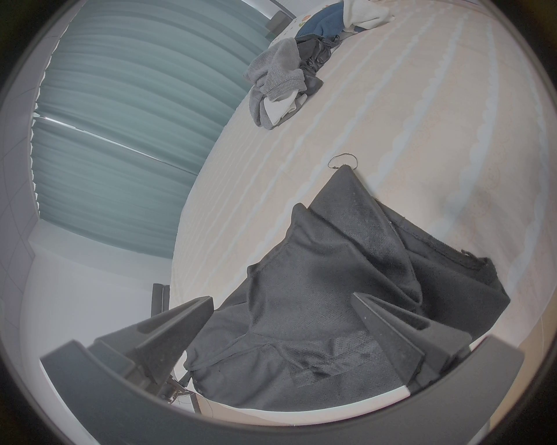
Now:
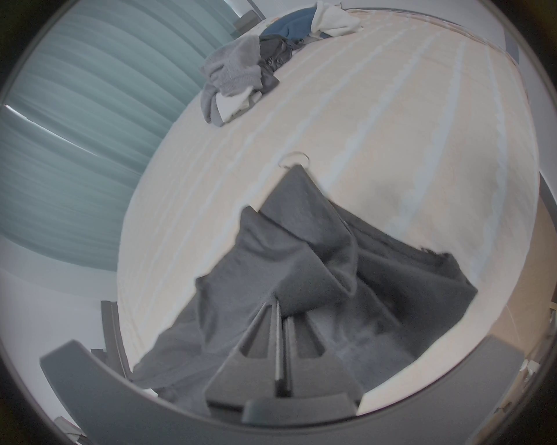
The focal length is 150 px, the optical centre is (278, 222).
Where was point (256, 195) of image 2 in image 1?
[307, 193]
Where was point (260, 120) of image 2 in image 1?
[308, 122]
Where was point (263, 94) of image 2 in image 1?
[308, 96]
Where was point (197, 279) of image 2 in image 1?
[249, 267]
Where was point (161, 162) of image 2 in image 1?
[216, 163]
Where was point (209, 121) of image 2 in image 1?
[259, 124]
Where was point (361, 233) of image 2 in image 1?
[405, 234]
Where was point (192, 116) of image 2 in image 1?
[242, 120]
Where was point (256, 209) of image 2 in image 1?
[306, 207]
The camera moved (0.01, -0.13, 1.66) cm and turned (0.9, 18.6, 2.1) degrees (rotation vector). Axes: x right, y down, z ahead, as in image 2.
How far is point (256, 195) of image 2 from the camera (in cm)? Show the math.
Match in image 1: (307, 193)
Lens distortion: small
With the camera's turn undone = (307, 193) rotated by (-0.9, -18.6, -2.1) degrees = (257, 196)
Shift in x = 257 - 256 = 1 px, too small to triangulate
Depth by eye ≈ 18.5 cm
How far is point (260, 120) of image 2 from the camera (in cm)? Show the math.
Match in image 1: (308, 122)
Lens distortion: too large to triangulate
Depth by eye ≈ 23.1 cm
